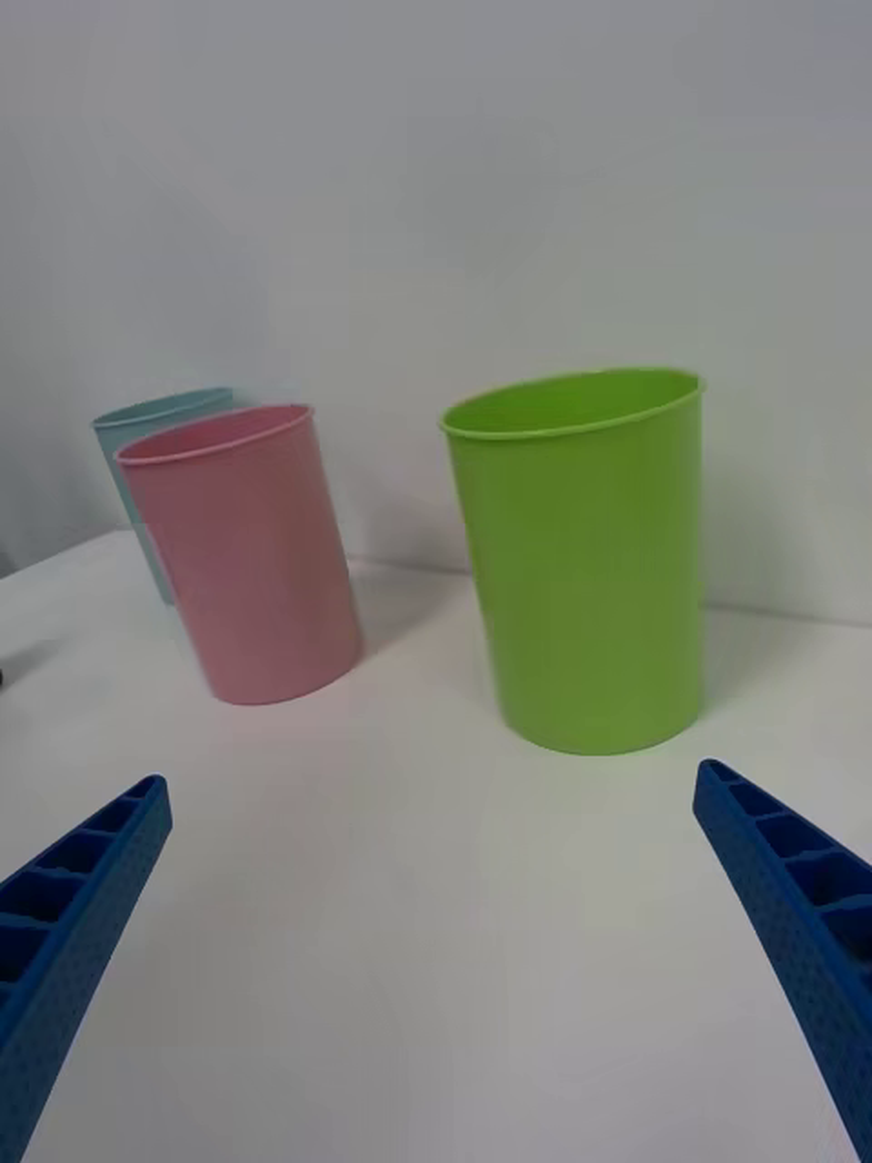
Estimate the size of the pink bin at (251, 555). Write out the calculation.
Actual span ≈ 26.8 cm
Opposite edges: (208, 416), (288, 698)
Span in pixels = √((288 − 208)² + (698 − 416)²) = 293 px
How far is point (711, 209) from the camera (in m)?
0.443
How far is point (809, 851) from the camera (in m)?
0.122
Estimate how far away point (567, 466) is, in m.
0.364
